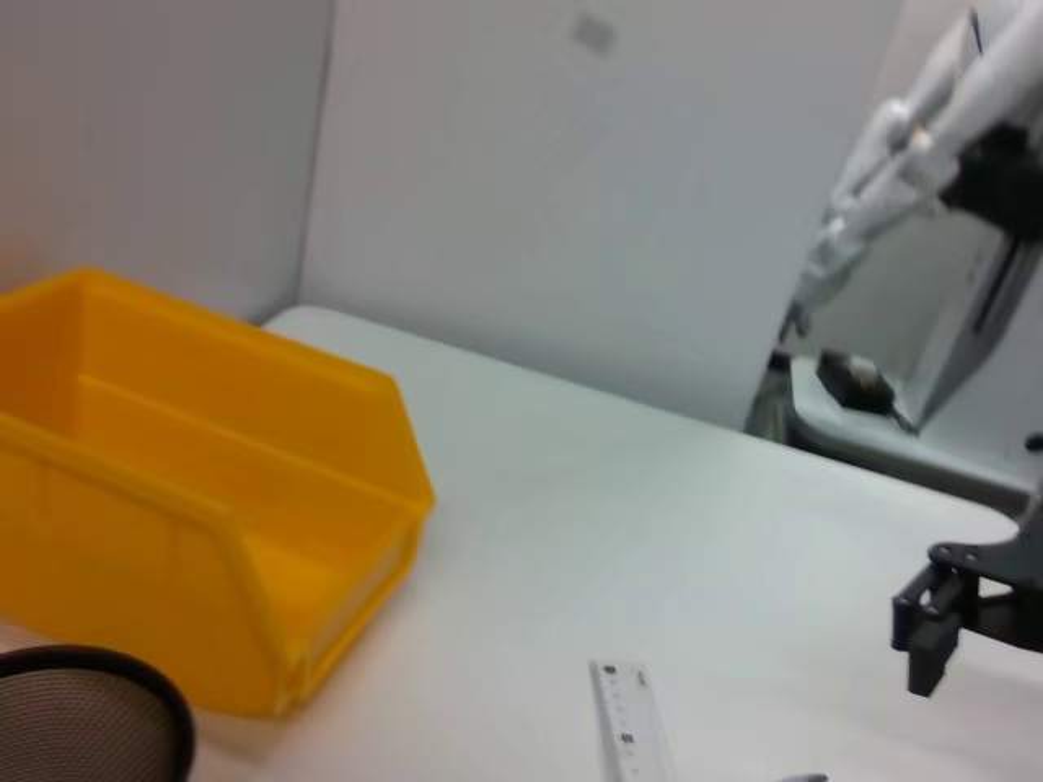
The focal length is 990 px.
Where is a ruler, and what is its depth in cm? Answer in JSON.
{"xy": [633, 724], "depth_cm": 47.6}
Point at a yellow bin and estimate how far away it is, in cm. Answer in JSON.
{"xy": [196, 522], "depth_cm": 37.9}
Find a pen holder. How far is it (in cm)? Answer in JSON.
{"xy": [82, 717], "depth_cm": 32.8}
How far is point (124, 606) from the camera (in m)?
0.419
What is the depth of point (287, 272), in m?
0.840
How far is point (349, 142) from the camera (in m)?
0.797
